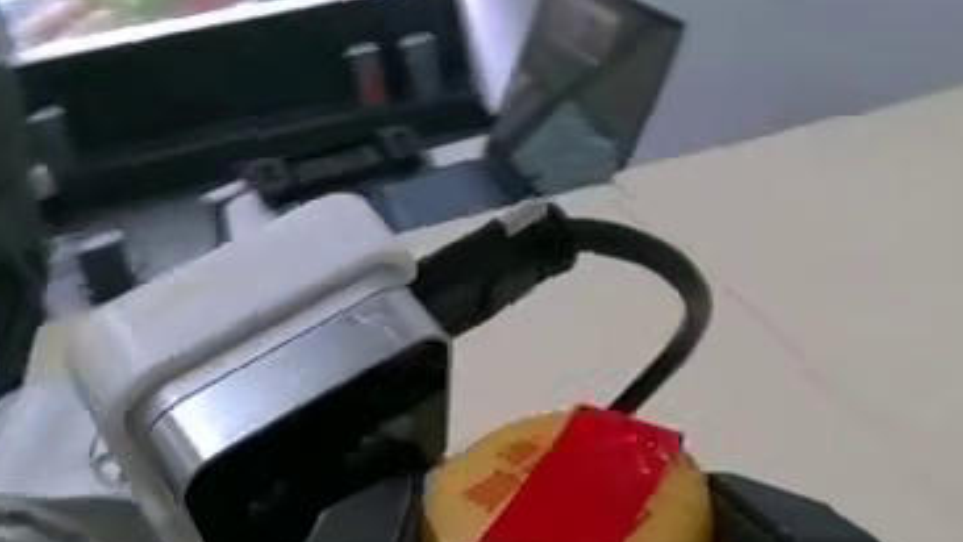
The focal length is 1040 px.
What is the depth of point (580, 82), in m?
0.897
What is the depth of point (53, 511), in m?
0.213
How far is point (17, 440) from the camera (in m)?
0.228
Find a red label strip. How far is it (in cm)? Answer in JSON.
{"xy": [569, 517], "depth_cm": 9.0}
